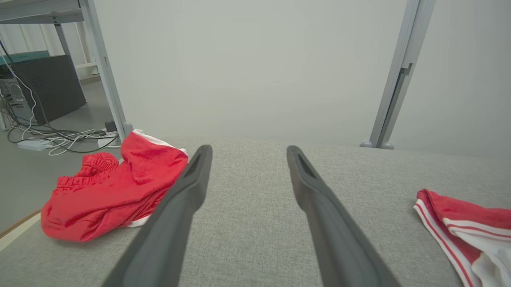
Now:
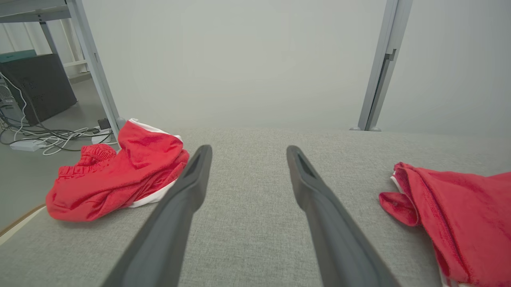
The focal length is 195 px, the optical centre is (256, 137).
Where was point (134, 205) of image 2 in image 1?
[132, 224]
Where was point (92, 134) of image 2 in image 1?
[99, 136]
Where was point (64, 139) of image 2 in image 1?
[71, 140]
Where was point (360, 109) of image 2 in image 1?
[372, 123]
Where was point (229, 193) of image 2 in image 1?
[236, 216]
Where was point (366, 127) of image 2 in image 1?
[378, 143]
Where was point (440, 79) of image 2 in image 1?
[458, 96]
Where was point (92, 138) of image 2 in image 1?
[98, 141]
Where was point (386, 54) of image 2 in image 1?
[402, 68]
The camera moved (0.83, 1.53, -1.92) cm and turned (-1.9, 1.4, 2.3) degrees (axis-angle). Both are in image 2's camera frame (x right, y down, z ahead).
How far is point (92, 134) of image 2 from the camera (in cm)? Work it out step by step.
Match in image 1: (99, 136)
Lens distortion: small
Without the rotation = (99, 136) rotated by (1.9, -1.4, -2.3) degrees = (91, 136)
Parallax in y = 136 - 134 = 2 px, too small to triangulate
Estimated depth ≈ 118.8 cm
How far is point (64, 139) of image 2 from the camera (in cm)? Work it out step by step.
Match in image 1: (71, 140)
Lens distortion: too large to triangulate
Estimated depth ≈ 114.4 cm
